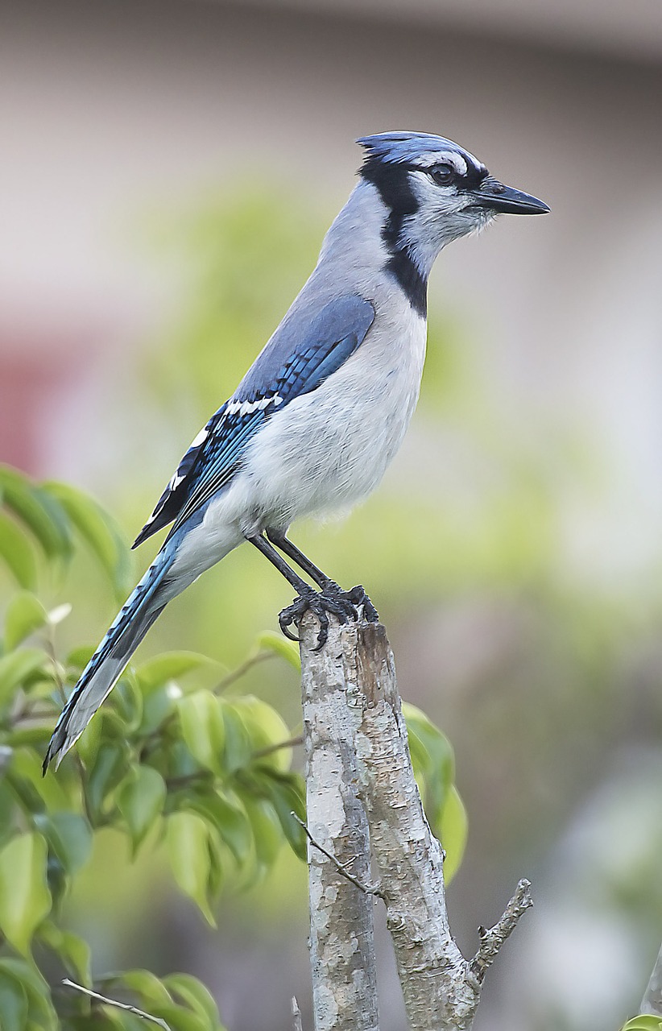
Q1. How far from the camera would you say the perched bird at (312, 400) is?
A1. The camera is 51.6 centimeters from the perched bird at (312, 400).

